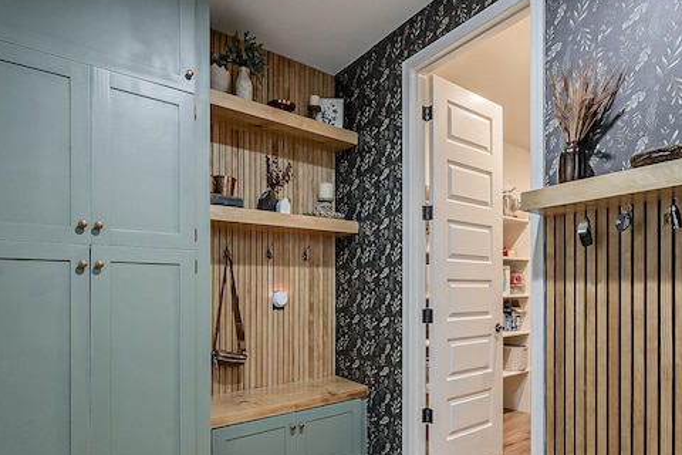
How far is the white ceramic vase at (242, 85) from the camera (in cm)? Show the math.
Edges: (245, 66), (245, 99)
Real span ≈ 19.7 cm
Span in pixels = 99 - 66 = 33 px
Focal length ≈ 430 px
Distance = focal length · real span / span in pixels = 430 · 19.7 / 33 = 256.7 cm
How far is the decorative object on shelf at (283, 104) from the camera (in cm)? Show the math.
Edges: (268, 100), (295, 108)
Real span ≈ 18.0 cm
Span in pixels = √((295 - 268)² + (108 - 100)²) = 28 px
Distance = focal length · real span / span in pixels = 430 · 18.0 / 28 = 276.4 cm
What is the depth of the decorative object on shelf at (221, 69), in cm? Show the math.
Edges: (221, 53), (221, 92)
Real span ≈ 22.8 cm
Span in pixels = 92 - 53 = 39 px
Distance = focal length · real span / span in pixels = 430 · 22.8 / 39 = 251.4 cm
